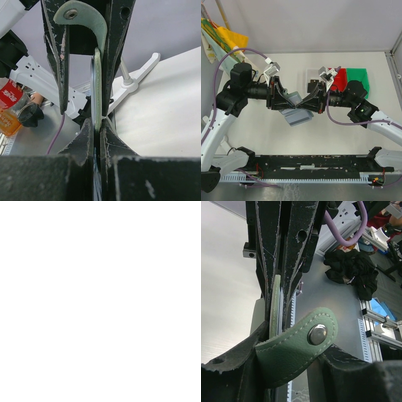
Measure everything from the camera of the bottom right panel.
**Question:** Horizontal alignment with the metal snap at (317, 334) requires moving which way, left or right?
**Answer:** Right.

